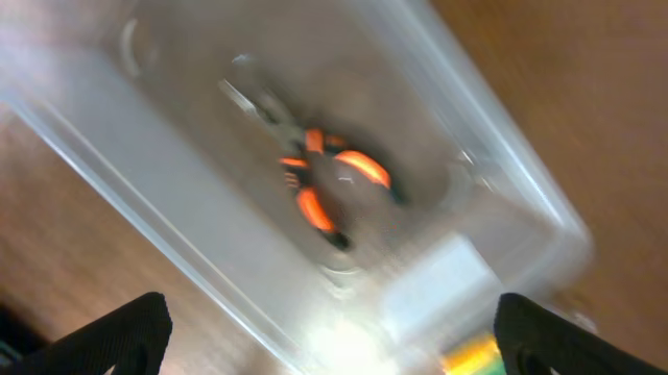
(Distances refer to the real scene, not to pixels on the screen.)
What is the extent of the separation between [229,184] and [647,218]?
34.8 cm

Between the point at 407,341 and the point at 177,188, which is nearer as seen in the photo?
the point at 407,341

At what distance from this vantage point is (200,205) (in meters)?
0.294

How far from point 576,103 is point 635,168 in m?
0.073

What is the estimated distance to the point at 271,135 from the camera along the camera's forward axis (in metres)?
0.275

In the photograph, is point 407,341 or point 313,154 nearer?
point 407,341

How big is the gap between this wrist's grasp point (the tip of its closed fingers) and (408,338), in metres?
0.145

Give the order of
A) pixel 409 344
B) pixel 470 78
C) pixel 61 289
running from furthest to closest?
pixel 61 289
pixel 470 78
pixel 409 344

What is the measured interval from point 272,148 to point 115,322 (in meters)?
0.213

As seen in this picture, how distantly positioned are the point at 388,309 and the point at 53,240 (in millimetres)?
312

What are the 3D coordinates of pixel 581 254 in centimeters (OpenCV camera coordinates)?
(21.5, 5.9, 28.7)

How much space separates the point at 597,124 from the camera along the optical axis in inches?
10.17

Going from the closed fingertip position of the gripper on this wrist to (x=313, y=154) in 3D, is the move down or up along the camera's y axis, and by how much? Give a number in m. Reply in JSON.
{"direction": "up", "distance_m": 0.061}

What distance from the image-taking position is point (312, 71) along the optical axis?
0.260 metres

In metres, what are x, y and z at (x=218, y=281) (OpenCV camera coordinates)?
(-0.070, 0.059, 0.210)

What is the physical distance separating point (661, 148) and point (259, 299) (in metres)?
0.355

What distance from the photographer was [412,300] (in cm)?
23.9

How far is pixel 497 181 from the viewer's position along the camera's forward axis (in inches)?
10.77

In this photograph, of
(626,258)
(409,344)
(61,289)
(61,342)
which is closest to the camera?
(61,342)

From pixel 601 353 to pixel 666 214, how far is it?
12.13 inches

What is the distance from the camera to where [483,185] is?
10.83 inches

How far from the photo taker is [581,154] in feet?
0.869

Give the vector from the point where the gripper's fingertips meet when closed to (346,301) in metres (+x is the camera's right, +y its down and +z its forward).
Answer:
(0.014, 0.072, 0.217)

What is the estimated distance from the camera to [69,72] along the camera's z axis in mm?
237

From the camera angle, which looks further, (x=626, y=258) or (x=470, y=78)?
(x=626, y=258)

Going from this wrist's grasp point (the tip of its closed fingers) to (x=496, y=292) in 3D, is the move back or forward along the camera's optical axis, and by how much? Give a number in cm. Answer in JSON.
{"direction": "forward", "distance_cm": 10.2}

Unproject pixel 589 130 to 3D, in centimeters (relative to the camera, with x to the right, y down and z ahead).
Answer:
(20.0, -4.3, 26.0)
